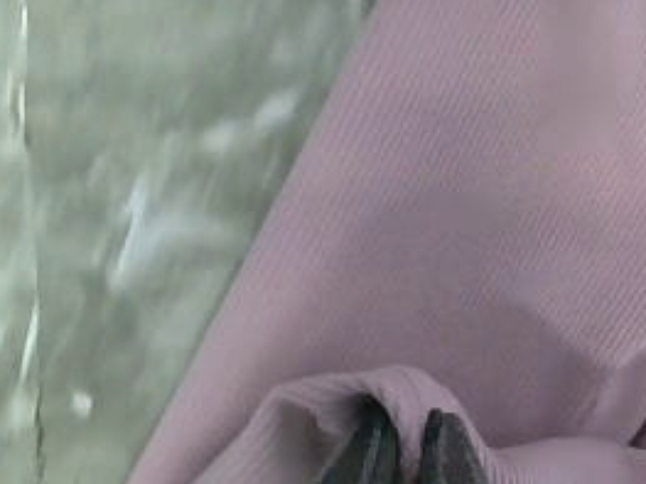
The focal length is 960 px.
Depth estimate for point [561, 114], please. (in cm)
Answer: It's about 18 cm away.
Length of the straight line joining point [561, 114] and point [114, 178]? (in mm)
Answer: About 82 mm apart.
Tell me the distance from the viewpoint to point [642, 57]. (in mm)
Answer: Point [642, 57] sits about 179 mm away.
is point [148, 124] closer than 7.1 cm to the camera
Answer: no
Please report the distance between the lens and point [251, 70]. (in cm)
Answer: Close to 17 cm.
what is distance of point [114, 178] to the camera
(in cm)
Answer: That's 17 cm.
